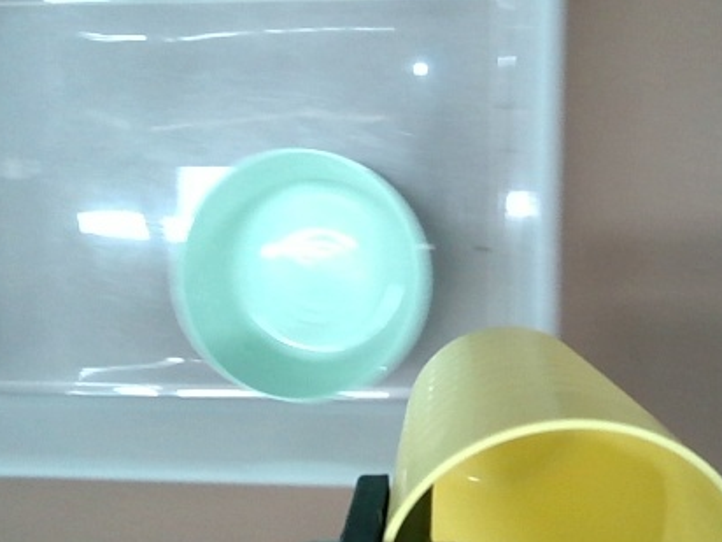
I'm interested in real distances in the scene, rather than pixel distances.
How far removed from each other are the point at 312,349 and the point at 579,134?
0.18 m

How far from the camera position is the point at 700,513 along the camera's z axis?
0.15m

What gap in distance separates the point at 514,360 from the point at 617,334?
0.21 m

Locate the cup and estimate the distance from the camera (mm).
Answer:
[572,509], 200 mm

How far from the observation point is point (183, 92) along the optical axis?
37.5 centimetres

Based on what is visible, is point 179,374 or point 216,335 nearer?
point 216,335

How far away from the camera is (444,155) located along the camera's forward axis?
0.36 meters

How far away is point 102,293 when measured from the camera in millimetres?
389

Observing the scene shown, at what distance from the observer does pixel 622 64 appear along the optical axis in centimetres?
33.9

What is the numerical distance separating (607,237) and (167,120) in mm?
242

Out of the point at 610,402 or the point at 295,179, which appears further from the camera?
the point at 295,179

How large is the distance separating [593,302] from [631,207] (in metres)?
0.05

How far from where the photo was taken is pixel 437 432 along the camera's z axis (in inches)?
5.63

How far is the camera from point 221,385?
0.38m

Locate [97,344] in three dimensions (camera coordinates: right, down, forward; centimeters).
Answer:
(-14.5, 4.1, 39.1)

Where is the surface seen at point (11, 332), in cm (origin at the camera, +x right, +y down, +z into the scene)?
(-19.3, 3.4, 39.7)

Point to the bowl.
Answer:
(304, 272)

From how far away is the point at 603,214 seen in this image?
1.131ft

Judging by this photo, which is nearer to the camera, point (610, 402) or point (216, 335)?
point (610, 402)
